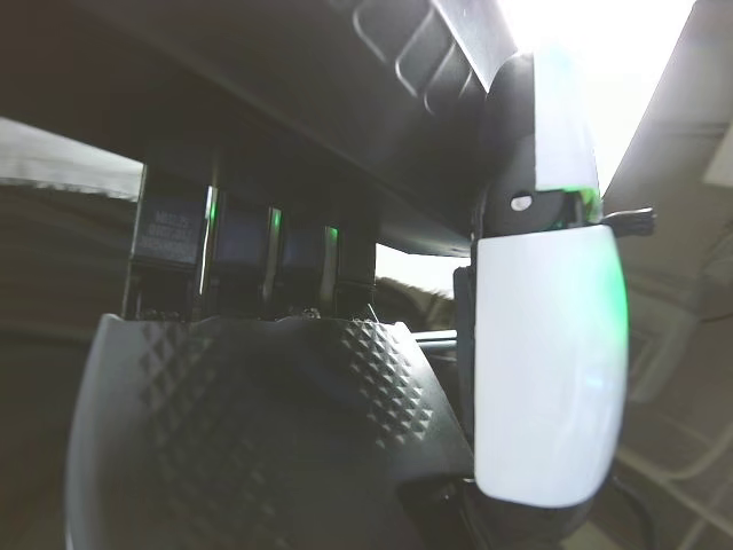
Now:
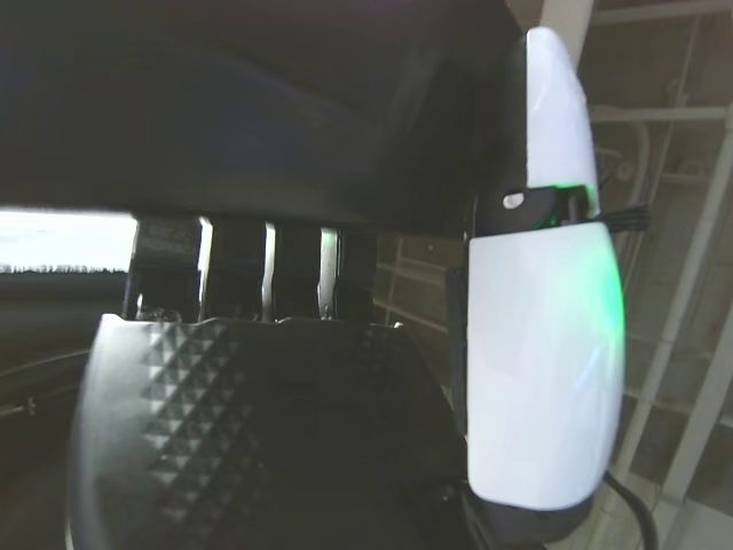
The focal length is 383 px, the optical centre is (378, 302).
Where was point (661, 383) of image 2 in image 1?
out of view
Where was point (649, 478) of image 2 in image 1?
out of view
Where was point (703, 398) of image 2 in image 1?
out of view
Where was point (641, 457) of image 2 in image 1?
out of view
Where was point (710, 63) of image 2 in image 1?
out of view
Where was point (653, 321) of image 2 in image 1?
out of view
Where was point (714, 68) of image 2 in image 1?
out of view
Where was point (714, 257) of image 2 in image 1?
out of view
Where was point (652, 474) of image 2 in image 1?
out of view
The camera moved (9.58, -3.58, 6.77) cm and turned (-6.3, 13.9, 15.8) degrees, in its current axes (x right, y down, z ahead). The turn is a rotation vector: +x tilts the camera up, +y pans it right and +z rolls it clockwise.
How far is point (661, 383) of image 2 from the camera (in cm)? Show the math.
In image 1: out of view, so can't triangulate
Depth by eye ~ 188.4 cm
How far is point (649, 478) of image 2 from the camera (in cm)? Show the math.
In image 1: out of view, so can't triangulate
Depth by eye ~ 197.2 cm
